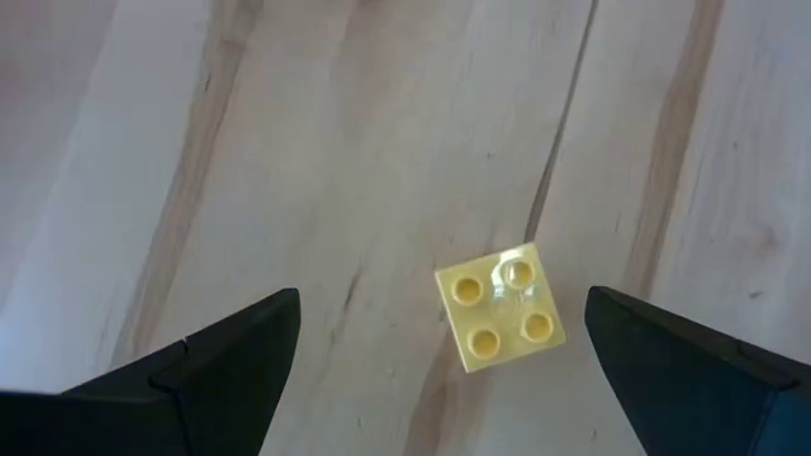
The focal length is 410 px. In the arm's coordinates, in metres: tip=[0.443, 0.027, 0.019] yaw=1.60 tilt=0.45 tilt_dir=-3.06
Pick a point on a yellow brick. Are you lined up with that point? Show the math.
Yellow brick: at (494, 286)
Going straight down, the gripper lands at: (444, 300)
Gap right in the picture ≈ 0.015 m
Gap up in the picture ≈ 0.004 m
Picture right, in the arm's axes = (cos(yaw), sin(yaw)) = (cos(1.60), sin(1.60)) = (-0.029, 1.000)
Picture up, in the arm's axes = (-sin(yaw), cos(yaw)) = (-1.000, -0.029)
Move = gap right * picture right + gap up * picture up = 0.015 * (-0.029, 1.000) + 0.004 * (-1.000, -0.029) = (-0.004, 0.015) m
Target = tip + move = (0.443, 0.027) + (-0.004, 0.015) = (0.439, 0.042) m
Distance to move = sqrt((-0.004)^2 + 0.015^2) = 0.016 m
Lined up (within 0.02 m)? 0.016 < 0.02, so yes
